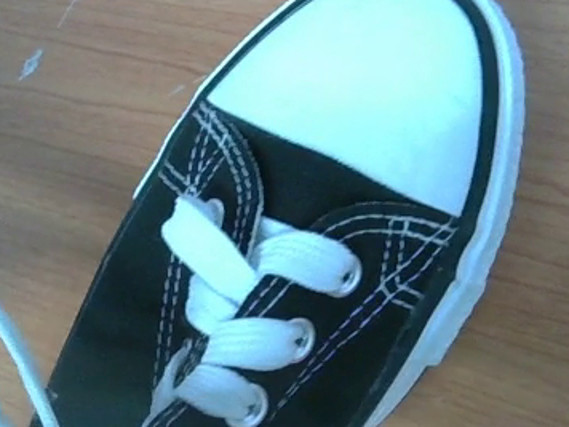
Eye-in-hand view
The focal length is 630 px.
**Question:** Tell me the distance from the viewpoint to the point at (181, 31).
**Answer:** The point at (181, 31) lies at roughly 0.210m from the camera.

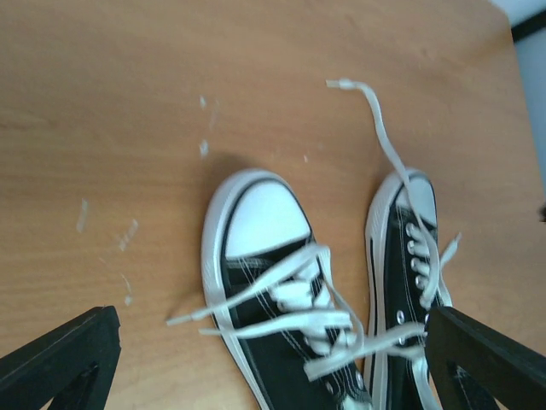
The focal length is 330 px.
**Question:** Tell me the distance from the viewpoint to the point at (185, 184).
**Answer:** The point at (185, 184) lies at roughly 0.245m from the camera.

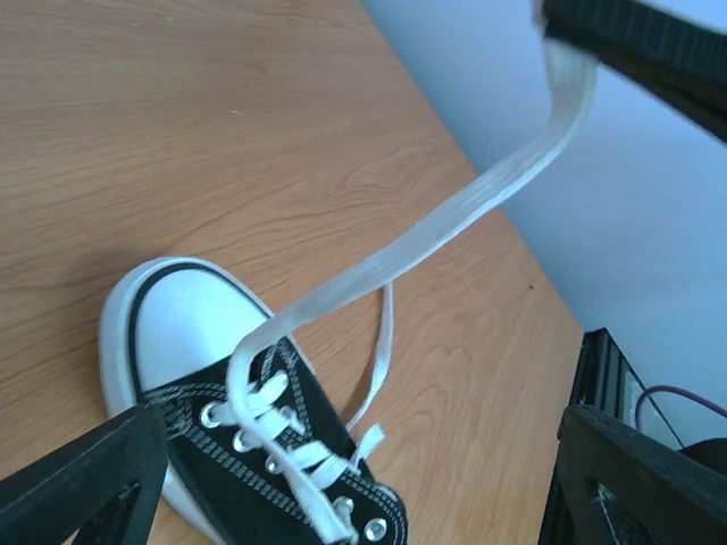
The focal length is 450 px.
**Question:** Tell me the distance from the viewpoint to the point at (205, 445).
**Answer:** The point at (205, 445) lies at roughly 0.172m from the camera.

